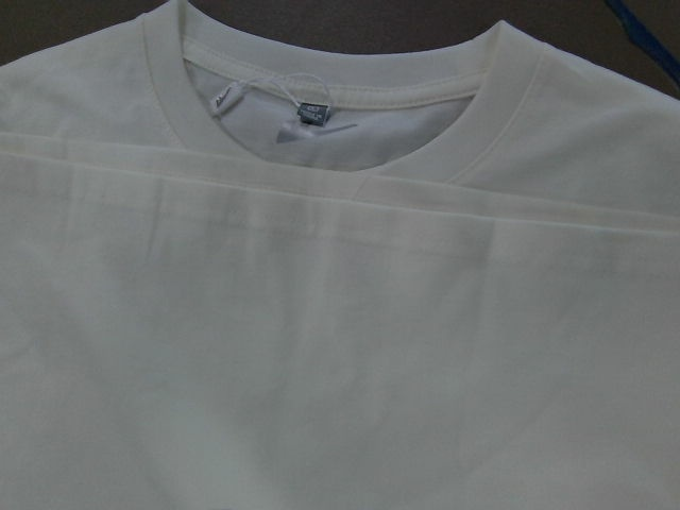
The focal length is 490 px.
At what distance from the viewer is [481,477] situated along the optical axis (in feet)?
0.716

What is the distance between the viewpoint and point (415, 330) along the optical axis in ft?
0.752

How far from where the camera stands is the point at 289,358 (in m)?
0.236

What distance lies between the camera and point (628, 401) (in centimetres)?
21.5

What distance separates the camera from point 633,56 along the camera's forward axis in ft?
0.751

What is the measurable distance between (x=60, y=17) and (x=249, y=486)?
273 millimetres

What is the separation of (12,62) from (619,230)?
1.084 feet

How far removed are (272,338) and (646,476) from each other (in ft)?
0.575

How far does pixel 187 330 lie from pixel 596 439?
195 millimetres

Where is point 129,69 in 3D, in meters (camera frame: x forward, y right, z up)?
(0.266, -0.115, 0.100)

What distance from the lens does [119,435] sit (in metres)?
0.243

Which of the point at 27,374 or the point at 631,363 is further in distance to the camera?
the point at 27,374

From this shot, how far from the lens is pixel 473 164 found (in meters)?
0.232

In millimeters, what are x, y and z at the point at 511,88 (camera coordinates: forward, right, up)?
(234, 81, 78)

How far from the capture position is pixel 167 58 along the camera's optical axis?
0.263 meters

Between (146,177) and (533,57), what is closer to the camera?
(533,57)

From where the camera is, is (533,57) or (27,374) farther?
(27,374)

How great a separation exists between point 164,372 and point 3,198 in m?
0.134

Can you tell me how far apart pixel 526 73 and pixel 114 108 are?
212 mm

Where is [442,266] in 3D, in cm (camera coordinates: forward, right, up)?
(22.9, 4.7, -0.6)

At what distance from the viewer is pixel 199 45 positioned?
26.1cm
